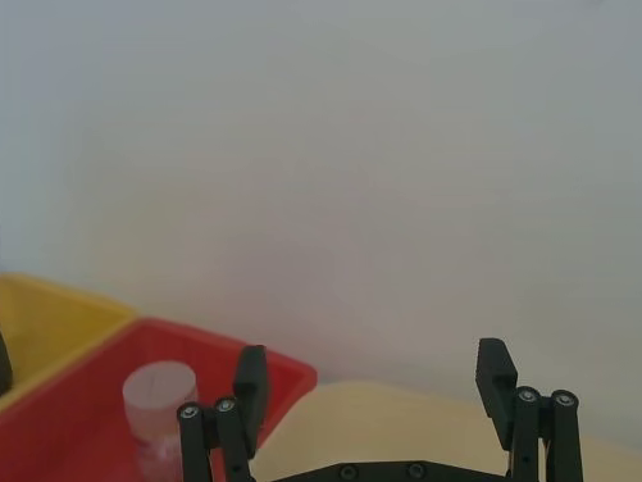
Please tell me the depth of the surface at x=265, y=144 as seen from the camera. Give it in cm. 43.4cm
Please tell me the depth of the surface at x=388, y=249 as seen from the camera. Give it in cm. 42.3cm
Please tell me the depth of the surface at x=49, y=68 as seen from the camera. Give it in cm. 49.8cm
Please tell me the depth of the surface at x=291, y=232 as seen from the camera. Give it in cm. 45.6cm
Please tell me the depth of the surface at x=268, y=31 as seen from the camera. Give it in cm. 39.5cm
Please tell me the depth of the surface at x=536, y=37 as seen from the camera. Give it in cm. 31.0cm
